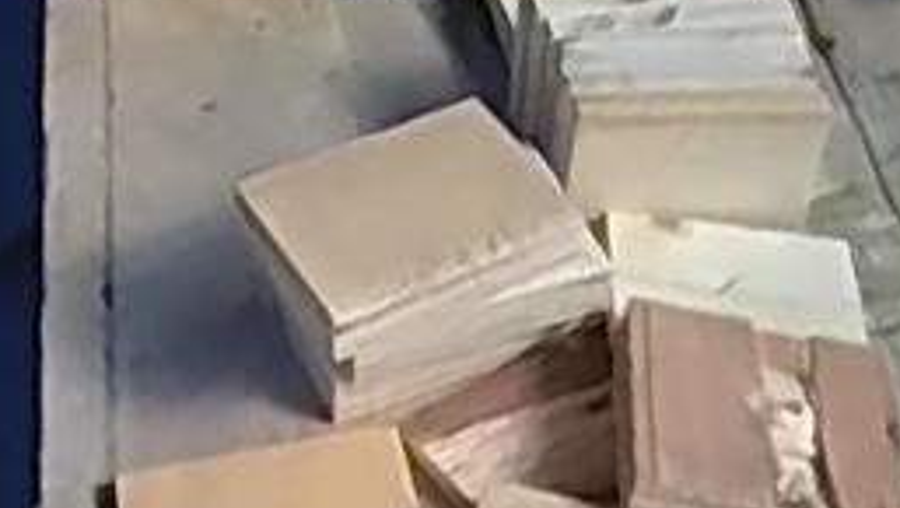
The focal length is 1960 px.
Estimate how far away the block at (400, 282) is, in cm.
64.8
